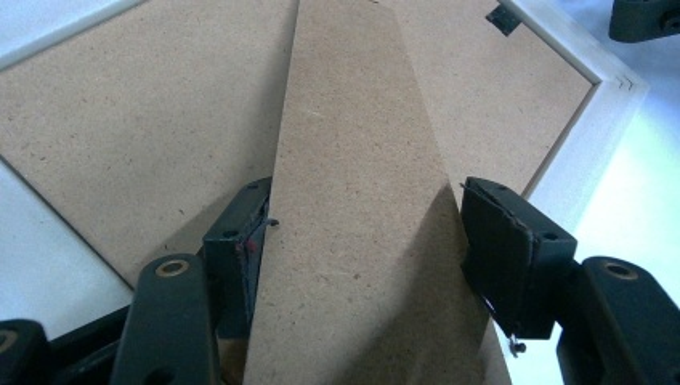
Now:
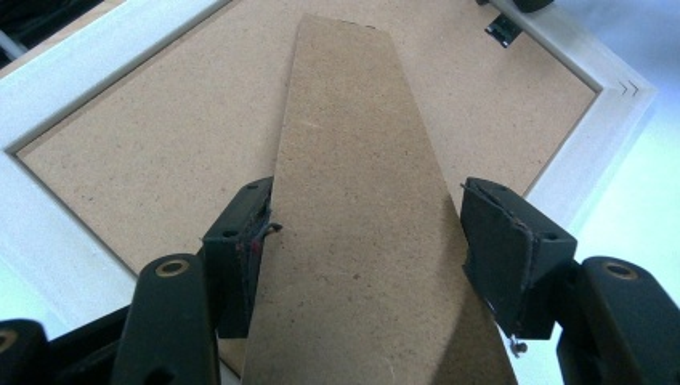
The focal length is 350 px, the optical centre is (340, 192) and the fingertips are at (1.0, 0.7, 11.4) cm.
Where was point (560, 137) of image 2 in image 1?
[564, 124]
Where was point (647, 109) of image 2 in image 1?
[643, 102]
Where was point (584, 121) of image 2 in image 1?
[587, 109]
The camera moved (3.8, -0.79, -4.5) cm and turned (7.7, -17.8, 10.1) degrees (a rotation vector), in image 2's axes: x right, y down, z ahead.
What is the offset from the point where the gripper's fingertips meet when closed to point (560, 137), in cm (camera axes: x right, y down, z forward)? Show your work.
Match in image 1: (564, 124)
Lens distortion: small
Without the rotation = (564, 124) rotated by (-7.7, 17.8, -10.1) degrees = (733, 99)
Disparity in x = 733 − 560 = 173 px
Pixels from centre = 733 − 340 = 393 px
Depth = (focal length × move right − pixels from centre × move ahead) ÷ disparity = (350 × 3.8 − 393 × (-4.5)) ÷ 173 = (1330 − (-1768.5)) ÷ 173 = 3098.5 ÷ 173 = 17.9 cm
Right of the camera ≈ 11.4 cm
Down from the camera ≈ -2.9 cm
Offset = (right, down, depth) − fingertips = (11.4, -2.9, 17.9) − (1.0, 0.7, 11.4) = (10.4, -3.6, 6.5) cm
Between the fingers? no
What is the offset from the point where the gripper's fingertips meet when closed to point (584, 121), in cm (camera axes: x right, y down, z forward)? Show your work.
Match in image 1: (587, 109)
Lens distortion: small
Without the rotation = (587, 109) rotated by (-7.7, 17.8, -10.1) degrees = (764, 73)
Disparity in x = 764 − 584 = 180 px
Pixels from centre = 764 − 340 = 424 px
Depth = (focal length × move right − pixels from centre × move ahead) ÷ disparity = (350 × 3.8 − 424 × (-4.5)) ÷ 180 = (1330 − (-1908)) ÷ 180 = 3238 ÷ 180 = 18.0 cm
Right of the camera ≈ 12.7 cm
Down from the camera ≈ -3.7 cm
Offset = (right, down, depth) − fingertips = (12.7, -3.7, 18.0) − (1.0, 0.7, 11.4) = (11.7, -4.4, 6.6) cm
Between the fingers? no
